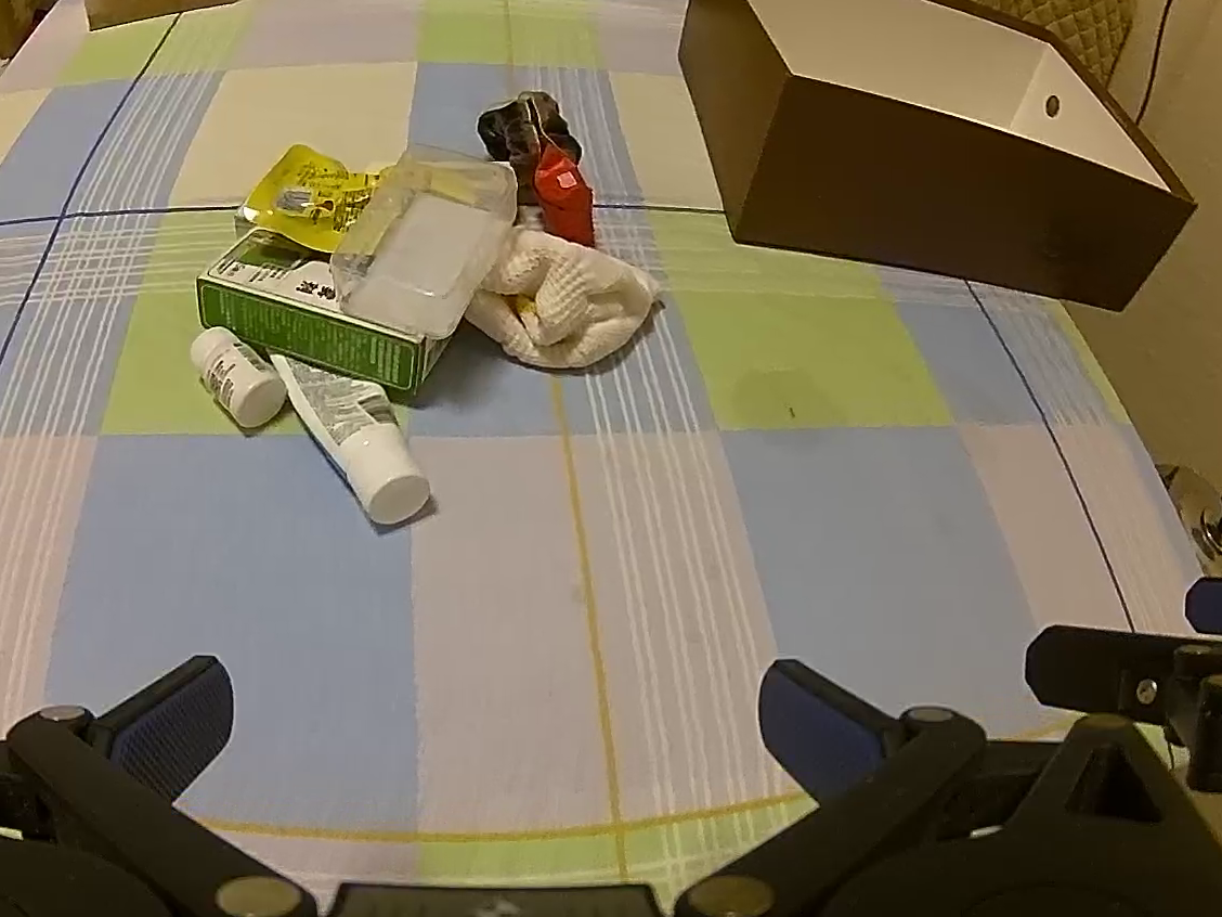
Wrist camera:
Prompt: Pushing the red packet @ 558,201 over toward the yellow packet @ 300,190: left or right, camera view?
Response: left

Prompt: After a 180-degree roll of the camera about its lens axis, is the red packet @ 558,201 pictured to the left or right of the white tube?
Response: left

Prompt: To back away from the yellow packet @ 300,190, should the gripper move toward the left or right side of the image?
Response: right

Prompt: Relative to the small white bottle @ 236,374, is the camera's pointing error a leftward one?
Response: no

Prompt: Suppose the image is cut down the middle and the two halves trade places. Would the green carton @ 312,319 then sit in the left-hand half?
Response: no

